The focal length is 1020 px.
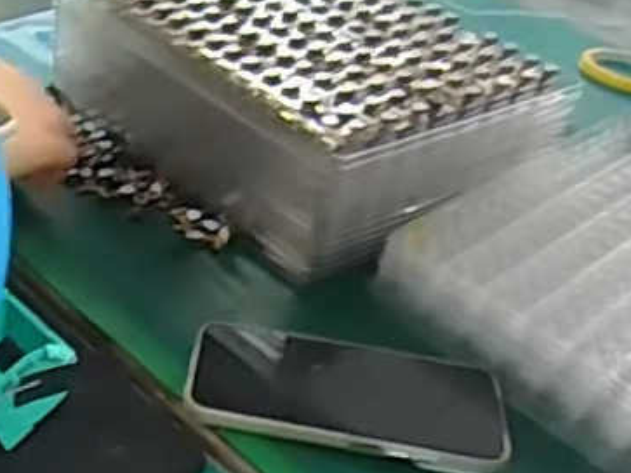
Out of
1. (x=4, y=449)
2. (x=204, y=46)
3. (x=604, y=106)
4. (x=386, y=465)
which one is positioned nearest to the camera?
(x=4, y=449)

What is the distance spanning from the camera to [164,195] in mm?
657

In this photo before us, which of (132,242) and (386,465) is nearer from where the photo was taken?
(386,465)

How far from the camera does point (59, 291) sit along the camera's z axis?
1.835 ft

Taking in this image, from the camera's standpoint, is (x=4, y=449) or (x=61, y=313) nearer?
(x=4, y=449)

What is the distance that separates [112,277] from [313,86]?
0.548ft

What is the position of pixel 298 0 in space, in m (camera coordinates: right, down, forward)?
(-0.014, -0.166, 0.742)

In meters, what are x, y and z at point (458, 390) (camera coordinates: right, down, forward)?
(0.076, 0.083, 0.553)

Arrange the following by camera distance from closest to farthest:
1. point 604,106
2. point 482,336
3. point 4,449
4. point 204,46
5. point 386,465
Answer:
point 4,449 → point 386,465 → point 482,336 → point 204,46 → point 604,106

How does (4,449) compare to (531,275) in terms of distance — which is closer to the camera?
(4,449)

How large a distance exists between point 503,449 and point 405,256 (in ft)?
0.468

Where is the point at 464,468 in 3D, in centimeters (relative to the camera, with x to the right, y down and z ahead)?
(7.3, 11.4, 50.0)

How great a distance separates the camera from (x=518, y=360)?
0.555m

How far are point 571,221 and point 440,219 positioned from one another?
0.296 feet

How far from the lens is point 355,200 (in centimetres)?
60.6

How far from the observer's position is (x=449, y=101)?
0.632 metres

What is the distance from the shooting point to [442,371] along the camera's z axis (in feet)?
1.860

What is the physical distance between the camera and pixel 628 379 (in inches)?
20.77

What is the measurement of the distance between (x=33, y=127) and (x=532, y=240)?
0.296 meters

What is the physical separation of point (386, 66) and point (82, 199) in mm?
209

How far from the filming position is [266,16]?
2.300ft

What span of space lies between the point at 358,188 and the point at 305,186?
0.104 feet

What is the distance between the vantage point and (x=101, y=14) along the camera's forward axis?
28.09 inches
